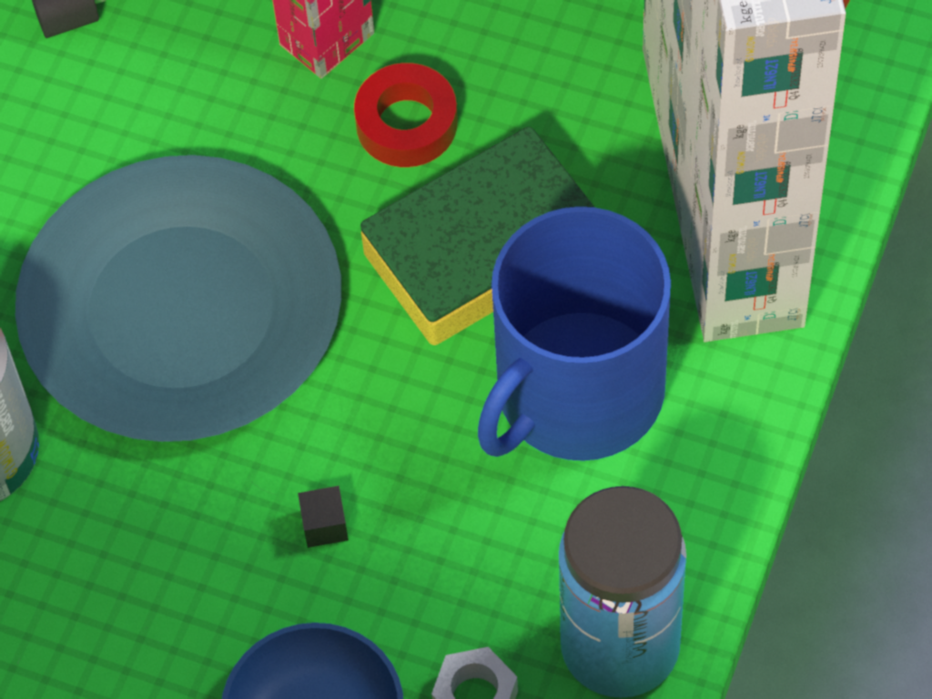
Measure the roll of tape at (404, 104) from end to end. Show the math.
Real span ≈ 6.1 cm
Edge pixels: (399, 64), (412, 165)
Apparent span = sqrt((412 - 399)^2 + (165 - 64)^2) = 102 px
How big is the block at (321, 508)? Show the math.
Real span ≈ 3.0 cm
Edge pixels: (318, 489), (327, 543)
Apparent span = sqrt((327 - 318)^2 + (543 - 489)^2) = 55 px
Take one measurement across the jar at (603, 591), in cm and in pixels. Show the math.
Real span ≈ 6.0 cm
Edge pixels: (560, 591), (683, 591)
Apparent span = 683 - 560 = 123 px
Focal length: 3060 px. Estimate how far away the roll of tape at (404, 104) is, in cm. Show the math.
Distance = focal length * real span / apparent span = 3060 * 6.1 / 102 = 183.0 cm
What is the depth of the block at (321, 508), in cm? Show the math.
Distance = focal length * real span / apparent span = 3060 * 3.0 / 55 = 166.9 cm
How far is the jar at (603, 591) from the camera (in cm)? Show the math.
Distance = focal length * real span / apparent span = 3060 * 6.0 / 123 = 149.3 cm
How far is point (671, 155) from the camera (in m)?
1.70
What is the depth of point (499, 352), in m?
1.60
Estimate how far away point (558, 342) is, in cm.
167.3
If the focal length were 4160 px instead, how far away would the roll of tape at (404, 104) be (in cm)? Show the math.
Distance = focal length * real span / apparent span = 4160 * 6.1 / 102 = 248.8 cm
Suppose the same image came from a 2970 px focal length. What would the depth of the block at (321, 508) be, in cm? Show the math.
Distance = focal length * real span / apparent span = 2970 * 3.0 / 55 = 162.0 cm
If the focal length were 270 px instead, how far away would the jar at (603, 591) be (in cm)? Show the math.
Distance = focal length * real span / apparent span = 270 * 6.0 / 123 = 13.2 cm
